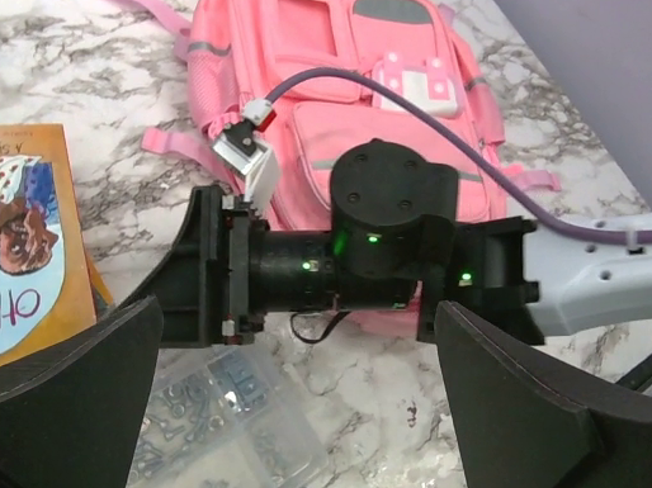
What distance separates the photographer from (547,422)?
0.078 meters

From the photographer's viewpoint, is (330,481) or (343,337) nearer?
(330,481)

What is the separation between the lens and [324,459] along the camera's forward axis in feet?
1.422

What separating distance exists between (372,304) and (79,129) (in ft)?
1.182

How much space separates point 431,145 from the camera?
54.2 cm

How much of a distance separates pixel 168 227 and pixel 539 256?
1.107ft

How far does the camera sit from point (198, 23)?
51.8 cm

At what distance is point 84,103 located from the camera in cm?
51.0

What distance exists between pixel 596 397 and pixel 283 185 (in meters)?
0.398

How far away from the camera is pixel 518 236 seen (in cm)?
30.4

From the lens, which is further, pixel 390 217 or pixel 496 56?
pixel 496 56

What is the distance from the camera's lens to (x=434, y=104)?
1.925 feet

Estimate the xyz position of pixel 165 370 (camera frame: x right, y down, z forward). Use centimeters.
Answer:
(-13.5, 10.7, 41.4)

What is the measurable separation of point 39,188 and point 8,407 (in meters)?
0.360

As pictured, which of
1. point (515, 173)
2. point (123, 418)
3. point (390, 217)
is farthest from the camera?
point (515, 173)

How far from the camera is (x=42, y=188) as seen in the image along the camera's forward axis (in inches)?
15.12

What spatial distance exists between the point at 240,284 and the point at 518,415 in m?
0.230

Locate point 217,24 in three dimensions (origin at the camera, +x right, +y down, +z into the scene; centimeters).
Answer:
(-11.3, -22.9, 51.9)

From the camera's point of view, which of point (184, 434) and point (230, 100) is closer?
point (184, 434)

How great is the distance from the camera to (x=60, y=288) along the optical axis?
1.177 feet

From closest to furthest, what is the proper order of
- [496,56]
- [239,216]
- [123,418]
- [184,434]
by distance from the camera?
[123,418] < [239,216] < [184,434] < [496,56]

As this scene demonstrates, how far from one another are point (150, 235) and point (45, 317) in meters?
0.142

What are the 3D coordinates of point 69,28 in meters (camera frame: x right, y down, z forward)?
(-0.284, -0.238, 0.544)
